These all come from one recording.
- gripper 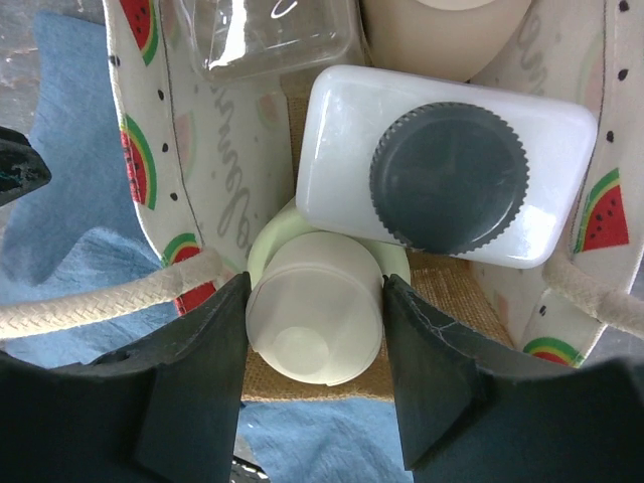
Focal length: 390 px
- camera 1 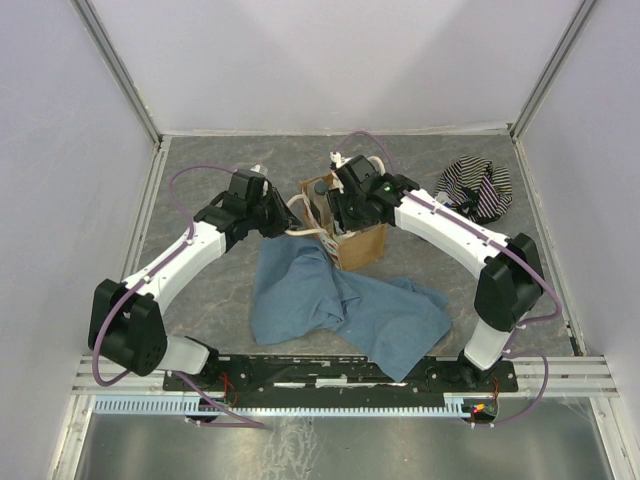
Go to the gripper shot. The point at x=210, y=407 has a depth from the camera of 3.6 in.
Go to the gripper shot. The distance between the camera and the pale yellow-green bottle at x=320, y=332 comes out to 4.8 in.
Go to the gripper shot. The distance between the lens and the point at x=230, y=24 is 3.9 in.
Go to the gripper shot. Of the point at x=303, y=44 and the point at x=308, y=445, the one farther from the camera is the point at x=308, y=445.
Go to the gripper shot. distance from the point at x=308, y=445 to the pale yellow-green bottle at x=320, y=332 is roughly 10.3 in
